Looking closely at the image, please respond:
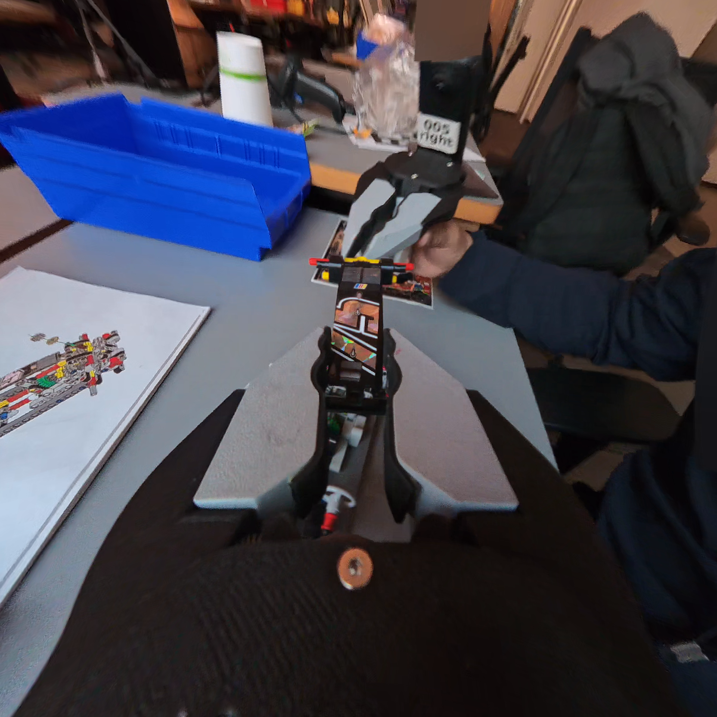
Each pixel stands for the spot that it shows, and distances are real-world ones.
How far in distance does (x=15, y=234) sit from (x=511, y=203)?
4.047 ft

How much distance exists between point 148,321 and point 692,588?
46.4 cm

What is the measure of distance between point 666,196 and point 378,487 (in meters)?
1.112

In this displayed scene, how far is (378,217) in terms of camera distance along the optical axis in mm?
260

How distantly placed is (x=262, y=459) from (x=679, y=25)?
21.068ft

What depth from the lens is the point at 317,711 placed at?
37 mm

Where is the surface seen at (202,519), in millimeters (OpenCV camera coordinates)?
(-31, 32, 61)

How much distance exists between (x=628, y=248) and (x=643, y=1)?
5370mm

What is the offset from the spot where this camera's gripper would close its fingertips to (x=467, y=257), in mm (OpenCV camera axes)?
(128, -103, 200)

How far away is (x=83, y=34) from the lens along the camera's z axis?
340.2 centimetres

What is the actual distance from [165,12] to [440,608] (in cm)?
330.8

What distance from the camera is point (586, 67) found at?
32.74 inches

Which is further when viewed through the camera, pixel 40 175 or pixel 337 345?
pixel 40 175

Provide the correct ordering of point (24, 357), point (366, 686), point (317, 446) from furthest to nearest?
point (24, 357) > point (317, 446) > point (366, 686)

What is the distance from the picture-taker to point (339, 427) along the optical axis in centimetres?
24.1

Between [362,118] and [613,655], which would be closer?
[613,655]

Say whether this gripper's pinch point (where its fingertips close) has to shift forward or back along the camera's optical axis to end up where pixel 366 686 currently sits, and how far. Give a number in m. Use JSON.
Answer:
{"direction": "back", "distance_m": 0.113}

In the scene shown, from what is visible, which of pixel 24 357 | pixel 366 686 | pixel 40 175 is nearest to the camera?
pixel 366 686

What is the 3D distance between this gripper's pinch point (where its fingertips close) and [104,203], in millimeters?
407

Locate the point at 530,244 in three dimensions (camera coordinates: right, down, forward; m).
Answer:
(0.565, -0.373, 0.985)

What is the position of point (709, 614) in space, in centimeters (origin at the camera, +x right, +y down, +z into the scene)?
(20.5, 15.0, 17.6)

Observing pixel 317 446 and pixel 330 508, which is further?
pixel 330 508

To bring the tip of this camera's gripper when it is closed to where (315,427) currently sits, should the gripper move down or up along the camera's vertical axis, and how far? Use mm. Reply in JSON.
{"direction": "down", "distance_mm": 34}

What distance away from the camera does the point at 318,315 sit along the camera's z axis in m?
0.345

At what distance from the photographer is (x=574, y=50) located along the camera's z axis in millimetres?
905

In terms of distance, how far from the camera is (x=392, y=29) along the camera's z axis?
1941mm

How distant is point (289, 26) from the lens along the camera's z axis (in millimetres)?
4244
